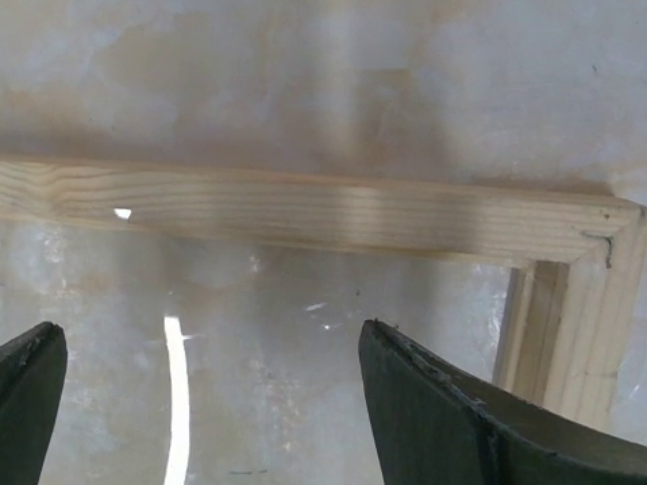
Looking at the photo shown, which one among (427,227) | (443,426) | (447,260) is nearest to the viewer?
(443,426)

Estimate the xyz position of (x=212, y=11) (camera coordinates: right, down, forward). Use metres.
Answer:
(-0.030, -0.062, 0.154)

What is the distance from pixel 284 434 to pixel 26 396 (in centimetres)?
8.9

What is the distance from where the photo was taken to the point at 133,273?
171mm

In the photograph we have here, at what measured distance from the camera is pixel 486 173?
158 mm

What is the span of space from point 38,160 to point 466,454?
0.414 feet

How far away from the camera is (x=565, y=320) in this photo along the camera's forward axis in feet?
0.477

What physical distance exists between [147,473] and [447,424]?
12.8cm

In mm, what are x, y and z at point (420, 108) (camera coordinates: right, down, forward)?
(24, -34, 156)

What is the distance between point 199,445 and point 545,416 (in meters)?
0.121

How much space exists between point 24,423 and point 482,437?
0.085m

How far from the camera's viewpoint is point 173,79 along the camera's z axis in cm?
15.8

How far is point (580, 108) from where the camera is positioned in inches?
6.06

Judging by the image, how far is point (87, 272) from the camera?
0.172 m

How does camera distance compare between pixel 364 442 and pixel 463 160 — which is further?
pixel 364 442

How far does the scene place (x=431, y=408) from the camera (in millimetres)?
104

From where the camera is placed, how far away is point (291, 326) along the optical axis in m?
0.171

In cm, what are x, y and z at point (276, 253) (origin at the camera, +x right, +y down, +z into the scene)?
(-1.4, 0.3, 16.7)

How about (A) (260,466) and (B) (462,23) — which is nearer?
(B) (462,23)

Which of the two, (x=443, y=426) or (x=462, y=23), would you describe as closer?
(x=443, y=426)

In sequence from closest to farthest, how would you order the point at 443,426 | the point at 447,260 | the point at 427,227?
the point at 443,426 → the point at 427,227 → the point at 447,260

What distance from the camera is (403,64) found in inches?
6.07

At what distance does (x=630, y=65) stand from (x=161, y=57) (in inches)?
4.59
